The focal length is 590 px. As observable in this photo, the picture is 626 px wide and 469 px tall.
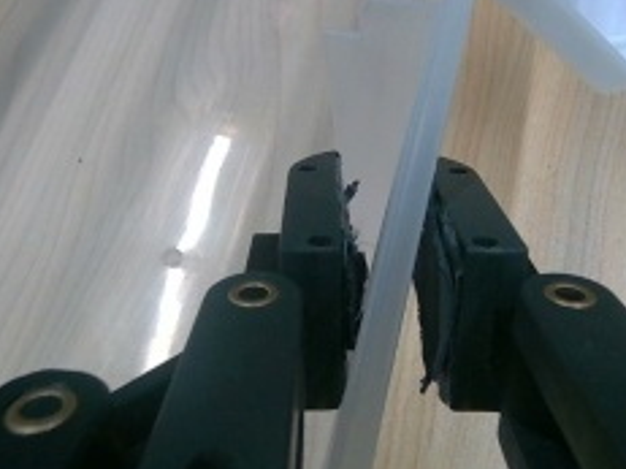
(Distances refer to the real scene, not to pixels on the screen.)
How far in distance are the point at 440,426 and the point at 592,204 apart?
82 mm

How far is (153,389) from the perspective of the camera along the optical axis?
0.224ft

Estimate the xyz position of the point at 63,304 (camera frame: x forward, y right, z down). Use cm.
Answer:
(18.2, -7.6, 2.1)

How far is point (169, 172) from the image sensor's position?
0.645ft

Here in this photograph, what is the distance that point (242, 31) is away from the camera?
21.7cm

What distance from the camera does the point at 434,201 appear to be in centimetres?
9.8

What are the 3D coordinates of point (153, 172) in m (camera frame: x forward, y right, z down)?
(0.197, -0.053, -0.021)

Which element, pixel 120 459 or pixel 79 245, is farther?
pixel 79 245

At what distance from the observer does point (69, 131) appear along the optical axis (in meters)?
0.207

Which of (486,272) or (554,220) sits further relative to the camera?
(554,220)

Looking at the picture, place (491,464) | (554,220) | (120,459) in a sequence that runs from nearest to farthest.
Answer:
(120,459) → (491,464) → (554,220)

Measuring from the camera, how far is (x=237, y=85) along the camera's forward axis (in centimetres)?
20.7

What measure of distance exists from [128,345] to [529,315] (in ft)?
0.435

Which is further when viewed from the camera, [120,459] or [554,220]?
[554,220]

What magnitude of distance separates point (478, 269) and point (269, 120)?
0.133m

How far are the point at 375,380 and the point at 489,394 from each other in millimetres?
17

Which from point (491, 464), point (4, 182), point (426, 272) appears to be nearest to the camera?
point (426, 272)

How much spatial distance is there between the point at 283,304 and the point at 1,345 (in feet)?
0.455

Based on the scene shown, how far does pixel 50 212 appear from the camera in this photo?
195mm

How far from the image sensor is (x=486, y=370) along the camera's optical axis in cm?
8.3

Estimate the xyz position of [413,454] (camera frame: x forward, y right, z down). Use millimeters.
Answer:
(155, 26, 57)

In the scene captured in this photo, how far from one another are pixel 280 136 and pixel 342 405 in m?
0.127

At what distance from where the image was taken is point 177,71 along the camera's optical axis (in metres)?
0.213
